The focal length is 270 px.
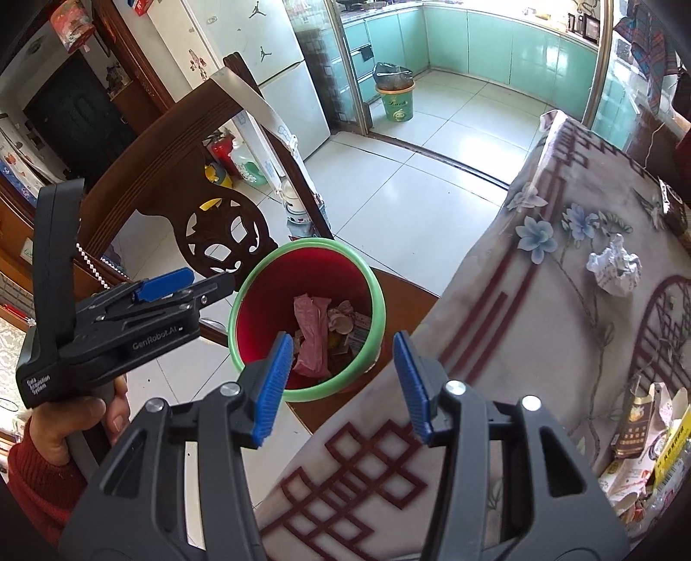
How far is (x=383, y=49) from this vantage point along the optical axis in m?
1.510

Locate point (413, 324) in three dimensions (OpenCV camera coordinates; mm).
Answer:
(151, 118, 561)

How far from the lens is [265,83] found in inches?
43.34

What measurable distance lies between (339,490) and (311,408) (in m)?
0.359

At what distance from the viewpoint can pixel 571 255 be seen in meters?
0.232

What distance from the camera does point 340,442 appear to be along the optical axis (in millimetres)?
214

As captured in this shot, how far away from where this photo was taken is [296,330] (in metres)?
0.558

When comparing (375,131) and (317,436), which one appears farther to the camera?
(375,131)

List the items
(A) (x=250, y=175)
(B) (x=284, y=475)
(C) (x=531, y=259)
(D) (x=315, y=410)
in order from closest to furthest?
(B) (x=284, y=475) < (C) (x=531, y=259) < (D) (x=315, y=410) < (A) (x=250, y=175)

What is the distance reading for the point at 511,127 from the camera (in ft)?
4.526

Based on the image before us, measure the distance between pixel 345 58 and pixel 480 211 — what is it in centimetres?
110.4

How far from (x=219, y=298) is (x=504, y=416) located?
0.592ft

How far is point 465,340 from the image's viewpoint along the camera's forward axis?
22.9cm

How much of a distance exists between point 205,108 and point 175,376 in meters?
1.335

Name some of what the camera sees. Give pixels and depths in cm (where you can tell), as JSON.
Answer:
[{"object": "table", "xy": [539, 302], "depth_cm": 22.2}, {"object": "paper ball", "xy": [615, 269]}, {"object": "counter", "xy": [496, 337], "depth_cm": 22.1}]

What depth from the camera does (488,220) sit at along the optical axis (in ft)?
3.638

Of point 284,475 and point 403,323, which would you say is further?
point 403,323

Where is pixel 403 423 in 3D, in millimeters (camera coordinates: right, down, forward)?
(54, 138, 207)
